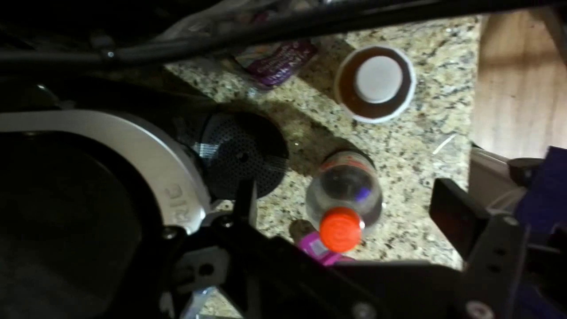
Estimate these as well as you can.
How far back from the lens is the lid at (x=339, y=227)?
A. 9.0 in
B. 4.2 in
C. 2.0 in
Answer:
A. 9.0 in
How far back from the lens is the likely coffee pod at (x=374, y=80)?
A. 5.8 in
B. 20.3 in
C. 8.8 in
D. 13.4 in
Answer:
C. 8.8 in
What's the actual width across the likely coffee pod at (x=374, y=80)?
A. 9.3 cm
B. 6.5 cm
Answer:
B. 6.5 cm
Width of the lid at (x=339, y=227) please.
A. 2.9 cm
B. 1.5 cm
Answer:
A. 2.9 cm
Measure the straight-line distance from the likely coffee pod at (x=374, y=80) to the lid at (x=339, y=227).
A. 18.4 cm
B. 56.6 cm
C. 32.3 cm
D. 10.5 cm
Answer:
D. 10.5 cm
